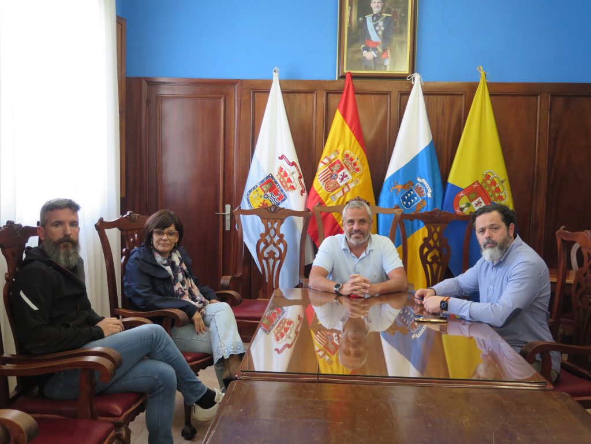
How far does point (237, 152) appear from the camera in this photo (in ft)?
13.1

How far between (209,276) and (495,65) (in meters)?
2.83

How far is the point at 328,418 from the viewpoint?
1.17 m

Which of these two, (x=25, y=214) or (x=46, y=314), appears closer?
(x=46, y=314)

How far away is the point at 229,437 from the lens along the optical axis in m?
1.08

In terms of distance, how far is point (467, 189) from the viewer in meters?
3.70

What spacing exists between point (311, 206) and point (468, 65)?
1658 millimetres

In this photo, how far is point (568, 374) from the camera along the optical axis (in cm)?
215

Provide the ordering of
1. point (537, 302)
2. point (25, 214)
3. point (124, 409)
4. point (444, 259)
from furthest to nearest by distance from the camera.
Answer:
point (444, 259)
point (25, 214)
point (537, 302)
point (124, 409)

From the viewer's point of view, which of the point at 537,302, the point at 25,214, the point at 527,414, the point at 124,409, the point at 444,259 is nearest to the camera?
the point at 527,414

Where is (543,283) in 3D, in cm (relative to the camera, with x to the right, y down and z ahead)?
(109, 27, 221)

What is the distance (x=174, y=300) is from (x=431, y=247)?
6.13 feet

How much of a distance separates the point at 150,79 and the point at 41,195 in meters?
1.56

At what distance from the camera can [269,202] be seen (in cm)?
382

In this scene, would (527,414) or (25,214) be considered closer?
(527,414)

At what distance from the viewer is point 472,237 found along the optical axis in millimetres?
3697

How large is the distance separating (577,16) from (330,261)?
9.40 feet

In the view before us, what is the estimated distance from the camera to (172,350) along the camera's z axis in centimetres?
216

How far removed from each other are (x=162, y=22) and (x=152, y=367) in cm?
296

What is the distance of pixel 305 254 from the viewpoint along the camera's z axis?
3.80m

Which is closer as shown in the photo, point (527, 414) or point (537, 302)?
point (527, 414)

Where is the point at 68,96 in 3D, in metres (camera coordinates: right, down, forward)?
(-1.37, -0.75, 3.01)

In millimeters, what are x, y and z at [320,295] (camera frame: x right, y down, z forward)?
(123, 361, 2455)
